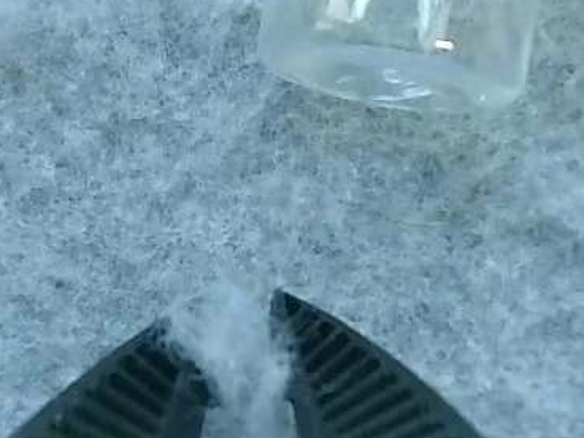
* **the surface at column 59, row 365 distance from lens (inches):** 5.3
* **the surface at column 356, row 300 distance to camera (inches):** 5.2
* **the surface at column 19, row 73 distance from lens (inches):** 5.3
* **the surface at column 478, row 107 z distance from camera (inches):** 5.2
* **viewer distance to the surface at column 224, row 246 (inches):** 5.3
